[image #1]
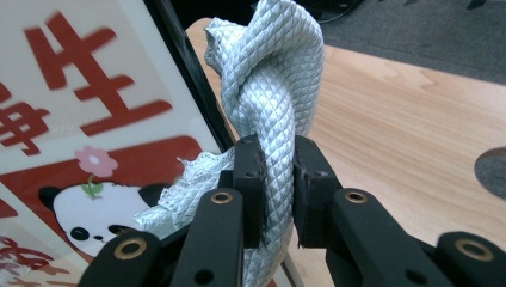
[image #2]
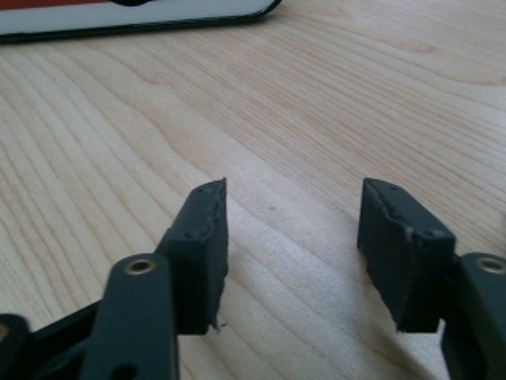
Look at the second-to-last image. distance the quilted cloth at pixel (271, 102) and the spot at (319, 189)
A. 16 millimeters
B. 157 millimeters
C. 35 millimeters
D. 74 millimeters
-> C. 35 millimeters
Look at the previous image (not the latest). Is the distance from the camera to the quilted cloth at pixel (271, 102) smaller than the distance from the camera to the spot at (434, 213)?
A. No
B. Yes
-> B. Yes
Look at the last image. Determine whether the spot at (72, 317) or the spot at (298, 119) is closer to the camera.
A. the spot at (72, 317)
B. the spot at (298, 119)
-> A. the spot at (72, 317)
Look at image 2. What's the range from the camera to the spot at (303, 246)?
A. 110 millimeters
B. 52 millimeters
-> A. 110 millimeters
